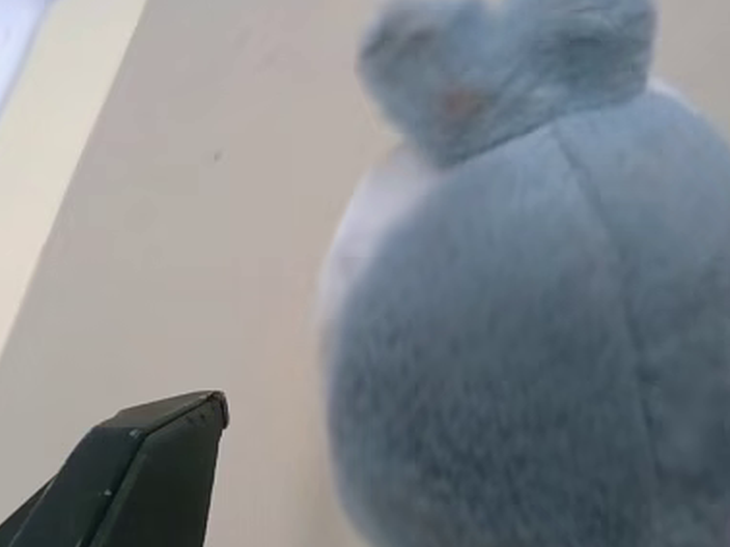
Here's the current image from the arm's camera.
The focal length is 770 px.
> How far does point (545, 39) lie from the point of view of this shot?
10 cm, roughly.
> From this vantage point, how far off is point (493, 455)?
Estimated at 9 cm.
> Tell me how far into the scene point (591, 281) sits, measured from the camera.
It's 9 cm away.
